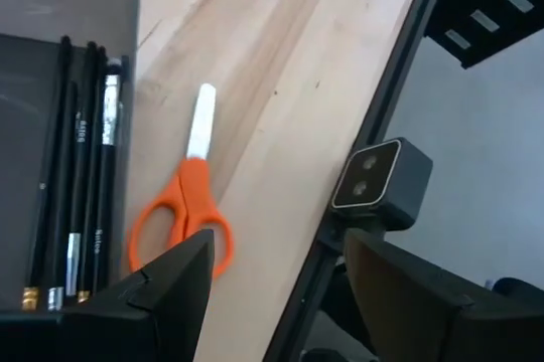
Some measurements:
(1) Estimate how much forward motion is left before the fingertips draw level with the orange scissors at (181, 215). (Unit: centimetres) Number only.
Solution: 6.7
(2) distance left right from fingers to the orange scissors at (181, 215), in centimetres? Number only. Count right as positive.
Solution: -4.9
